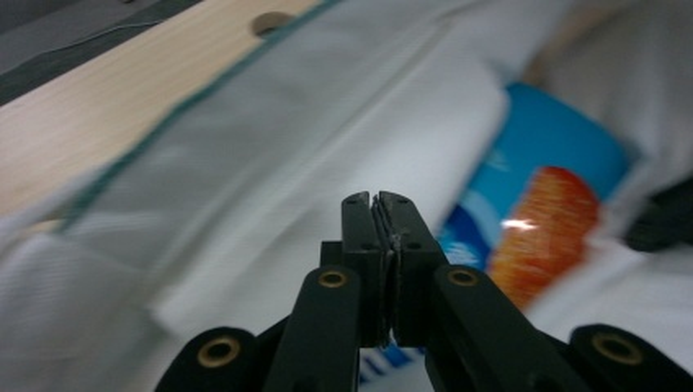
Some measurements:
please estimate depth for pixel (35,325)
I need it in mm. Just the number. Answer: 195
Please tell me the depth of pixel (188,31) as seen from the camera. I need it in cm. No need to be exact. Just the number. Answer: 34
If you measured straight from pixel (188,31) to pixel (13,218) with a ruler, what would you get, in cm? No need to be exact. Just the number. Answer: 22
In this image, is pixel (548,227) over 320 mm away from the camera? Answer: no
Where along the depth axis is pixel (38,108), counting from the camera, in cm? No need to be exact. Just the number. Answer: 28
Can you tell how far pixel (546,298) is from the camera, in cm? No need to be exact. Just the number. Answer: 15
